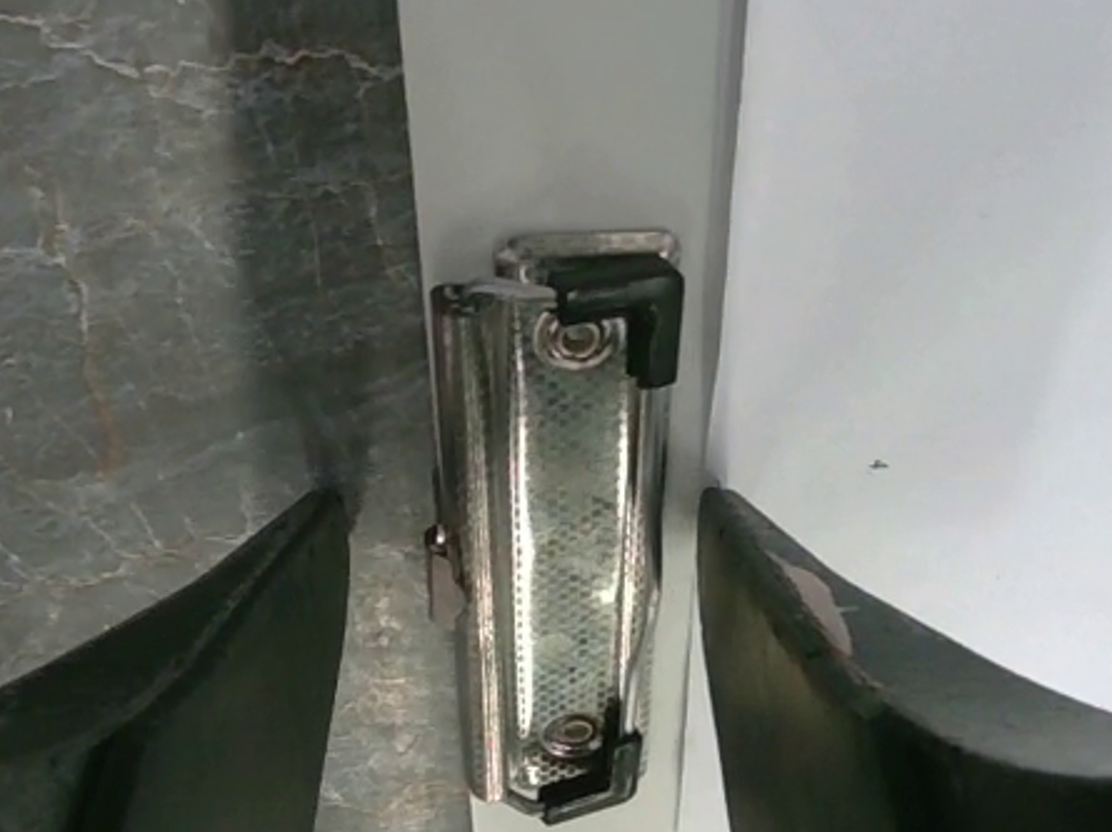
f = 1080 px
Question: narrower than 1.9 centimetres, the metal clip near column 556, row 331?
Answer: no

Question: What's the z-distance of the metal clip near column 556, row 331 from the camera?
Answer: roughly 12.6 centimetres

